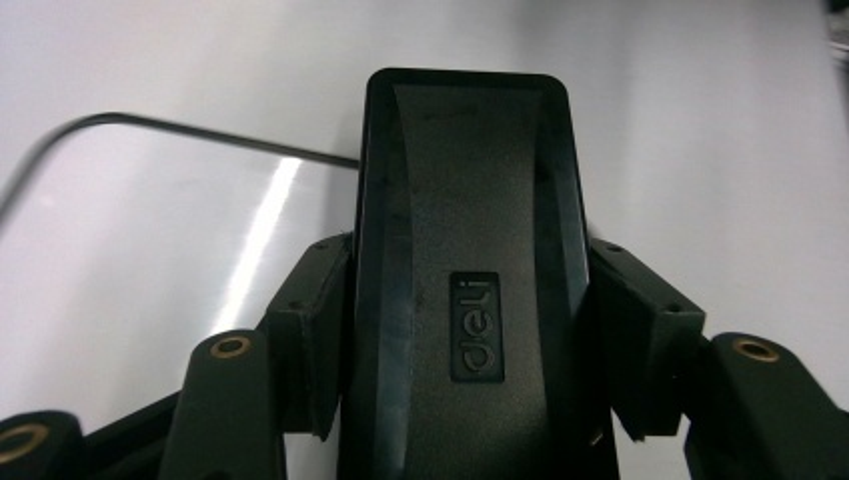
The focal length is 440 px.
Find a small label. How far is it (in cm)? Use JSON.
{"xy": [475, 297], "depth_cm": 7.9}
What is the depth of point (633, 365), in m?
0.069
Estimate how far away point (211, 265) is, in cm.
11.5
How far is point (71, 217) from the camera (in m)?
0.118
